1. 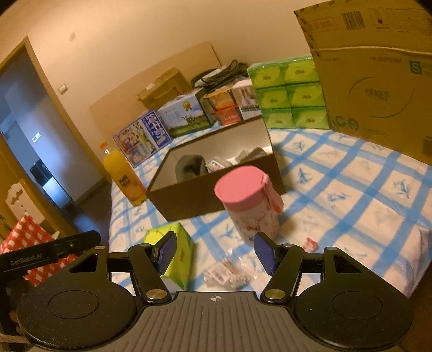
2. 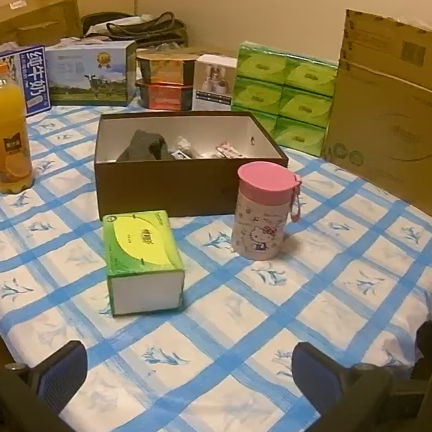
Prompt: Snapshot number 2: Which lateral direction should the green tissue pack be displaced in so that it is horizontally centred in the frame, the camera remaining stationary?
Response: right

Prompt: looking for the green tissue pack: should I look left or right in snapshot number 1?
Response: right

